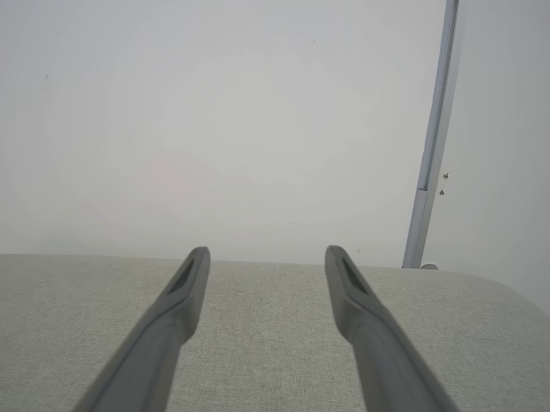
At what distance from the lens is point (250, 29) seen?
52.2 cm

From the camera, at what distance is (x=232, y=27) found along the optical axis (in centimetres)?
52.2

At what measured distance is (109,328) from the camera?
32.3cm

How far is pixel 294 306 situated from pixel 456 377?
0.593 ft

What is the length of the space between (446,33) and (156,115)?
22.82 inches

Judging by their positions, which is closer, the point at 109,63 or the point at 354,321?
the point at 354,321

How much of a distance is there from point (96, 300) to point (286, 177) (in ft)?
1.331

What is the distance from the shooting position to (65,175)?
620 millimetres

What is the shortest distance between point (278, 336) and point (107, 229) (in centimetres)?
53.9

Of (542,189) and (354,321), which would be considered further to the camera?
(542,189)

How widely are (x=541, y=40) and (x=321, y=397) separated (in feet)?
2.519

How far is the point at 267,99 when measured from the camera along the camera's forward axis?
1.840 feet

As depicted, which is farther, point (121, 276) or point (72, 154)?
point (72, 154)

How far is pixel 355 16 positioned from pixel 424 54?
145 millimetres

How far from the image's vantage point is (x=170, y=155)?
0.599 meters

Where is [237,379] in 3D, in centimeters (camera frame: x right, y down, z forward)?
(-3.6, 16.5, 26.6)

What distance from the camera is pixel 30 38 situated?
0.531 metres

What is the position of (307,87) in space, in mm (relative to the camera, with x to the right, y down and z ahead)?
(62, -229, 552)

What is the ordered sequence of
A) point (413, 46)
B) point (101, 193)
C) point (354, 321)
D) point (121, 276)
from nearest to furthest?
point (354, 321), point (121, 276), point (413, 46), point (101, 193)

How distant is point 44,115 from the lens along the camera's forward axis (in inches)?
22.75

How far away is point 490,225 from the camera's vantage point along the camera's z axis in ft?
2.266

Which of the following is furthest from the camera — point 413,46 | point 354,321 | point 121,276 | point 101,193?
point 101,193

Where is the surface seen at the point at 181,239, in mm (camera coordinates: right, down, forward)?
(-221, 80, 662)
